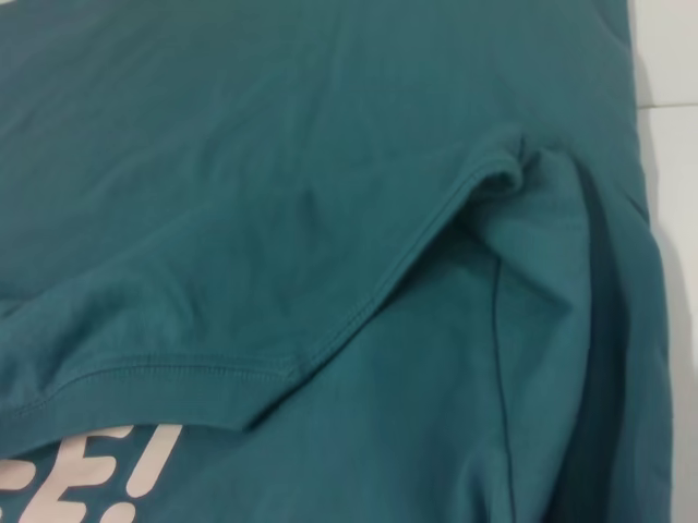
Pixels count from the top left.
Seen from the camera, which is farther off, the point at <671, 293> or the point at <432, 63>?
point at <432, 63>
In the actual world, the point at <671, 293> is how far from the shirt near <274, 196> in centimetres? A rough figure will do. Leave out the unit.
18
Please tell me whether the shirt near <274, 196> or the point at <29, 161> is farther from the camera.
point at <29, 161>
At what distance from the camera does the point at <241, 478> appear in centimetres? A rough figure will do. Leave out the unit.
25
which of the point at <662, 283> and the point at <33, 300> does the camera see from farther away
point at <33, 300>
